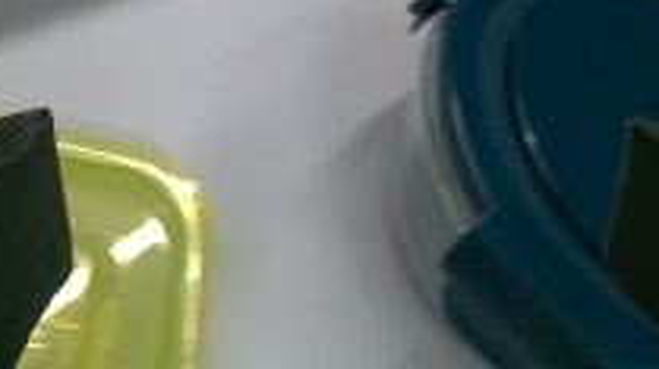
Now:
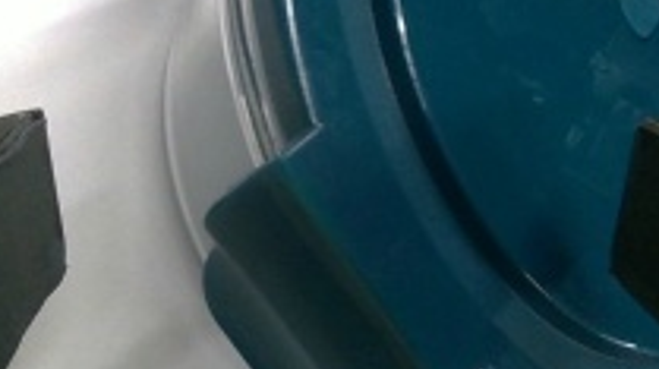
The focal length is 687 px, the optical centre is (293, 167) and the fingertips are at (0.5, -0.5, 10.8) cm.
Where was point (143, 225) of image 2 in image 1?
[389, 284]
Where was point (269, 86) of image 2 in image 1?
[461, 185]
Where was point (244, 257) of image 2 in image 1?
[466, 282]
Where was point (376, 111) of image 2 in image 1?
[526, 197]
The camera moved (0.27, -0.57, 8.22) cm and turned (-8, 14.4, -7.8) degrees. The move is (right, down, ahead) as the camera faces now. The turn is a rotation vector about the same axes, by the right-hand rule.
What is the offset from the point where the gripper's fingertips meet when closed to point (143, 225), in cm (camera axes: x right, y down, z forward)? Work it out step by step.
Match in image 1: (389, 284)
Lens distortion: small
Without the rotation = (389, 284) rotated by (8, -14.4, 7.8) degrees = (205, 187)
Shift in x = 205 - 143 = 62 px
Pixels from centre = 205 - 293 = -88 px
Depth = (focal length * move right - pixels from centre * move ahead) / shift = (687 * 0.27 - (-88) * 8.22) / 62 = (185.49 - (-723.36)) / 62 = 908.85 / 62 = 14.7 cm
Right of the camera = (x - centre x) * depth / focal length = (143 - 293) * 14.7 / 687 = -3.2 cm
Down from the camera = (y - centre y) * depth / focal length = (225 - 167) * 14.7 / 687 = 1.2 cm
From the fingertips = (right, down, depth) - fingertips = (-3.2, 1.2, 14.7) - (0.5, -0.5, 10.8) = (-3.7, 1.7, 3.9) cm
If I closed now, would that point be between the fingertips? no
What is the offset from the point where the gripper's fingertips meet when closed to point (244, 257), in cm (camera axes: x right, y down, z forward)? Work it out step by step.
Match in image 1: (466, 282)
Lens distortion: small
Without the rotation = (466, 282) rotated by (8, -14.4, 7.8) degrees = (279, 193)
Shift in y = 193 - 257 = -64 px
Pixels from centre = 193 - 167 = 26 px
Depth = (focal length * move down - pixels from centre * move ahead) / shift = (687 * (-0.57) - 26 * 8.22) / (-64) = (-391.59 - 213.72) / (-64) = -605.31 / (-64) = 9.5 cm
Right of the camera = (x - centre x) * depth / focal length = (244 - 293) * 9.5 / 687 = -0.7 cm
Down from the camera = (y - centre y) * depth / focal length = (257 - 167) * 9.5 / 687 = 1.2 cm
From the fingertips = (right, down, depth) - fingertips = (-0.7, 1.2, 9.5) - (0.5, -0.5, 10.8) = (-1.2, 1.7, -1.3) cm
If I closed now, would that point be between the fingertips? maybe
